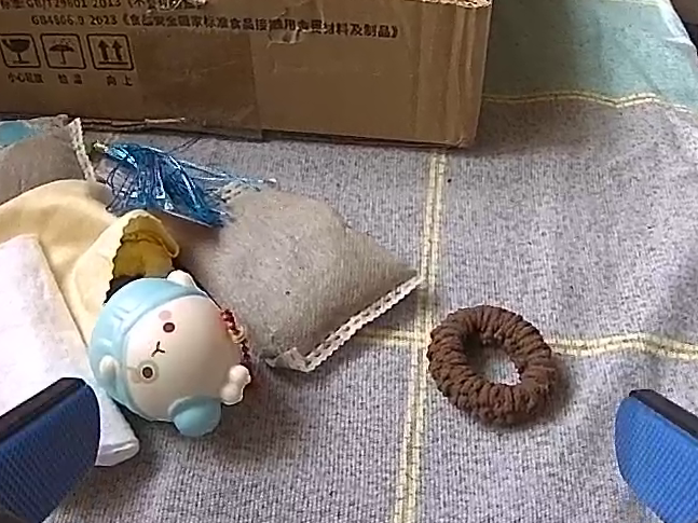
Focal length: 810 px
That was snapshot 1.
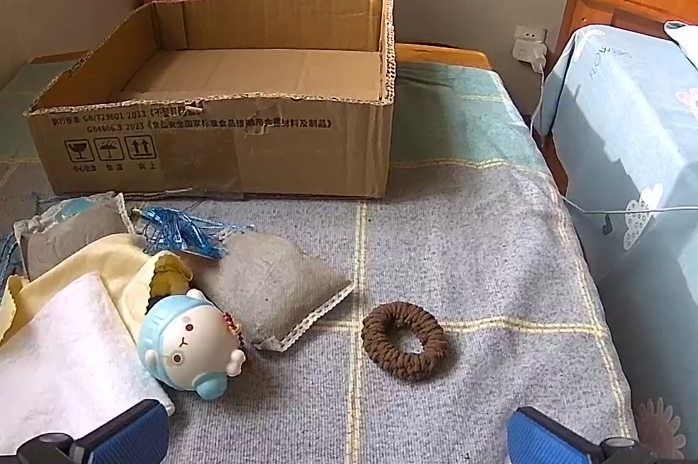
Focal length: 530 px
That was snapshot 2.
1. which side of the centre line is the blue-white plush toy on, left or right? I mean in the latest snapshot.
Left
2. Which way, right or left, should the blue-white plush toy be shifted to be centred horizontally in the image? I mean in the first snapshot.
Right
